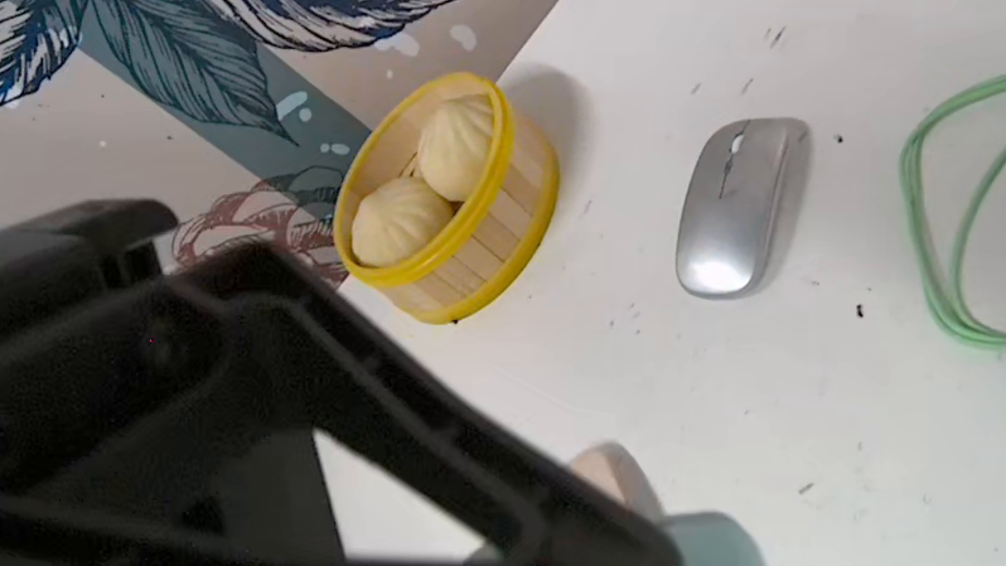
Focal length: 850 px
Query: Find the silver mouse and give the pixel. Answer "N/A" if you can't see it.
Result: <741, 201>
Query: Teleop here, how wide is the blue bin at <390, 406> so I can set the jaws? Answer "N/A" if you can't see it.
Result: N/A
